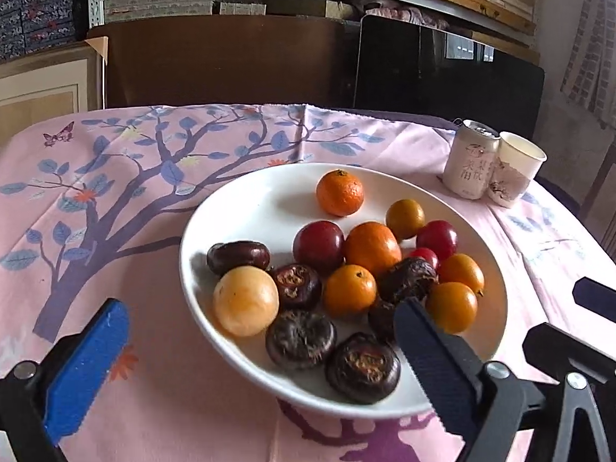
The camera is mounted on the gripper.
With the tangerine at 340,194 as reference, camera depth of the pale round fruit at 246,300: closer.
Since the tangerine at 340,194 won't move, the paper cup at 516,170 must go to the left in the image to meet it.
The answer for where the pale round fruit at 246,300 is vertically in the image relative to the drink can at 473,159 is down.
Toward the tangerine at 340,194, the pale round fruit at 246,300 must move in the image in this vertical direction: up.
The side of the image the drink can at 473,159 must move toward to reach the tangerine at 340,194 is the left.
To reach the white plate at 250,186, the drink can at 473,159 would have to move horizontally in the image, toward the left.
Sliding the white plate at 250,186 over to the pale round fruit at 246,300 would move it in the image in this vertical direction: down.
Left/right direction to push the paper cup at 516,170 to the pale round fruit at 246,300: left.
